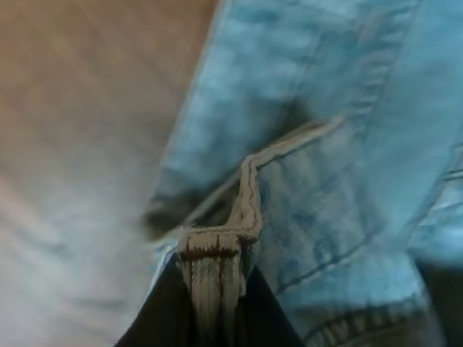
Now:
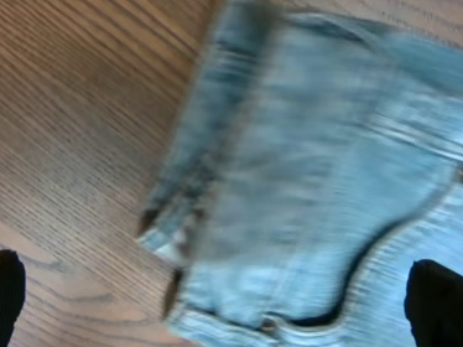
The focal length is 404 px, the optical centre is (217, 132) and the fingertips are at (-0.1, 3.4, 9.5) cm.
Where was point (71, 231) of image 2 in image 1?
[86, 204]
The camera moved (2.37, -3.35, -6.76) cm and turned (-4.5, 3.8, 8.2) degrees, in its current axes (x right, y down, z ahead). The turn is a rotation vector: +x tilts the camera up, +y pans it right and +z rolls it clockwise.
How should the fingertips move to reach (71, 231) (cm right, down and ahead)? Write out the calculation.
In image 1: (86, 204)
Lens distortion: small
Without the rotation = (86, 204) rotated by (4.5, -3.8, -8.2) degrees = (67, 193)
Disparity in y = 193 − 231 = -38 px
Pixels from centre = 193 − 132 = 61 px
Depth = (focal length × move down − pixels from centre × move ahead) ÷ disparity = (404 × (-3.35) − 61 × (-6.76)) ÷ (-38) = (-1353.4 − (-412.36)) ÷ (-38) = -941.04 ÷ (-38) = 24.8 cm
Right of the camera = (x − centre x) × depth ÷ focal length = (71 − 217) × 24.8 ÷ 404 = -9.0 cm
Down from the camera = (y − centre y) × depth ÷ focal length = (231 − 132) × 24.8 ÷ 404 = 6.1 cm
Offset = (right, down, depth) − fingertips = (-9.0, 6.1, 24.8) − (-0.1, 3.4, 9.5) = (-8.9, 2.7, 15.3) cm
Between the fingers? no
